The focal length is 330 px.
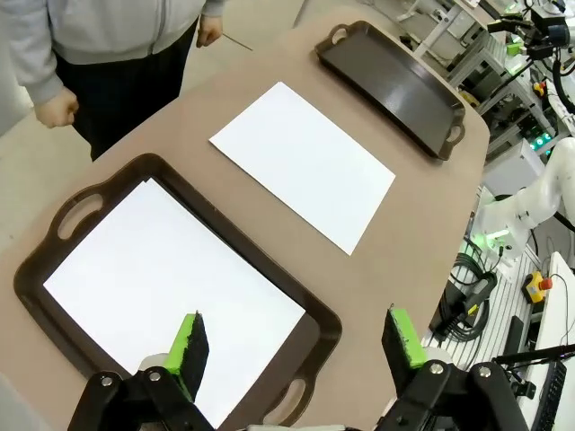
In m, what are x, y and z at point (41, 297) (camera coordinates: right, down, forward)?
(-0.323, 0.104, 0.333)

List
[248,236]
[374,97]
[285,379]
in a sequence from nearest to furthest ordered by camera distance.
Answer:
[285,379], [248,236], [374,97]

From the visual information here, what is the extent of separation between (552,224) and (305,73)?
3.191m

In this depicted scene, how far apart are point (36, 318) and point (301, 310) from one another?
14.50 inches

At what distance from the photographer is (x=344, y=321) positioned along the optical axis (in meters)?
0.472

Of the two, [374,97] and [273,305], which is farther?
[374,97]

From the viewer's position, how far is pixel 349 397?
1.407 feet

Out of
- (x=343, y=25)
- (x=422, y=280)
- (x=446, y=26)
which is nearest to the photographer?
(x=422, y=280)

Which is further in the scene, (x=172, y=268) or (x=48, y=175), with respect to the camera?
(x=48, y=175)

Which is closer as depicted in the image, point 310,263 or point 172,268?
point 172,268

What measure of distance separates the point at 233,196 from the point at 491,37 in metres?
2.459

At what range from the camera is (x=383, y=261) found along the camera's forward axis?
1.751 feet

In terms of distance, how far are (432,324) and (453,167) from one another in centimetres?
37.7

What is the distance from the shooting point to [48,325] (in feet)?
1.049

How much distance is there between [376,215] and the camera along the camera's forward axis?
564 millimetres

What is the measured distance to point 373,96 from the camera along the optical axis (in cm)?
63.7

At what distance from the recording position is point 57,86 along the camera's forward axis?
1.392 feet

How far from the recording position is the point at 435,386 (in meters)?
0.081

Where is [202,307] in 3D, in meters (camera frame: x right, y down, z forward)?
(-0.111, 0.117, 0.407)

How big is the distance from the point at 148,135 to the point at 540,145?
2.481 meters

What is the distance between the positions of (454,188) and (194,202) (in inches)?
22.16

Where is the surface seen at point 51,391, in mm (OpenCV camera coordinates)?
(-307, 225, 299)

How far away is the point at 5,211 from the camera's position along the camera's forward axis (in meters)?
1.116
